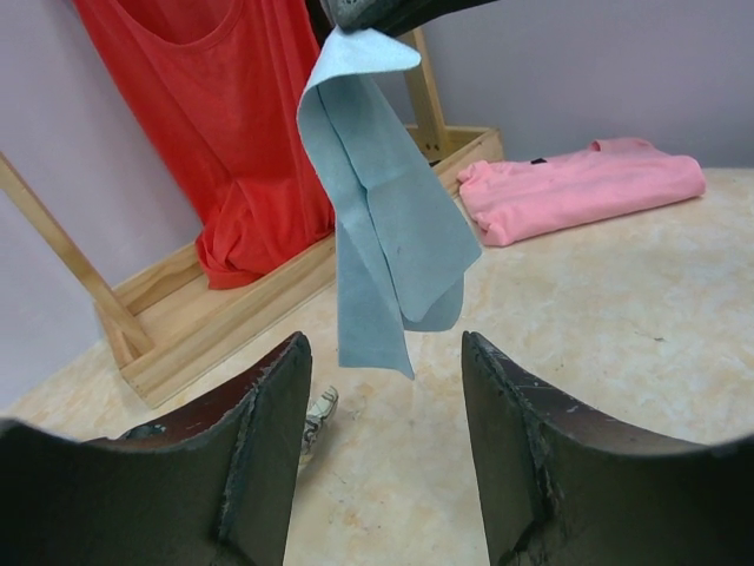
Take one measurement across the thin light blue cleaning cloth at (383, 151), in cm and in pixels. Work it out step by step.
Physical size ~ 11.3 cm
Opposite edges: (363, 32), (414, 331)
Size in the image = sqrt((414 - 363)**2 + (331 - 32)**2) = 303 px
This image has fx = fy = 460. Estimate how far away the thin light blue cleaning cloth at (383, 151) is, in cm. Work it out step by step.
Depth = focal length * physical size / size in the image = 460 * 11.3 / 303 = 17.2 cm
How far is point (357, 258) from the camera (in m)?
0.159
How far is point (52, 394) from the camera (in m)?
0.551
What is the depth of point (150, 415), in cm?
46.2
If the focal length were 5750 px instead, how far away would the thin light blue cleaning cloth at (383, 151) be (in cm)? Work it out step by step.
Depth = focal length * physical size / size in the image = 5750 * 11.3 / 303 = 214.4 cm
